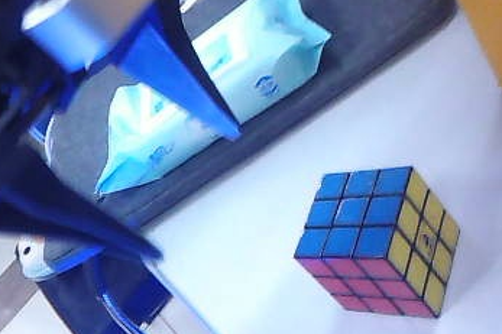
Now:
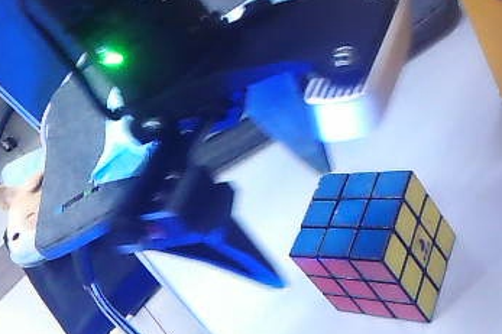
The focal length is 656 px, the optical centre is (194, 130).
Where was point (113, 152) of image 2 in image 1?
[116, 162]
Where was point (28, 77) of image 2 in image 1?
hidden
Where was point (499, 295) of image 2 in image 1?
out of view
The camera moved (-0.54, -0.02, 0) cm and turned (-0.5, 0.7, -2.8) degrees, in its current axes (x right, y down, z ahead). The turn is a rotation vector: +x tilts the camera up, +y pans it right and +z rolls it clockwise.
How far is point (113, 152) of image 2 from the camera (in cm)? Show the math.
Match in image 1: (116, 162)
Lens distortion: small
With the camera's turn undone = (116, 162) rotated by (0.5, -0.7, 2.8) degrees = (107, 152)
Shift in x = 107 - 113 = -6 px, too small to triangulate
Estimated depth ≈ 56.3 cm
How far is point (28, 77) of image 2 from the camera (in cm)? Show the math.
Match in image 1: hidden, so can't triangulate
Estimated depth ≈ 82.8 cm
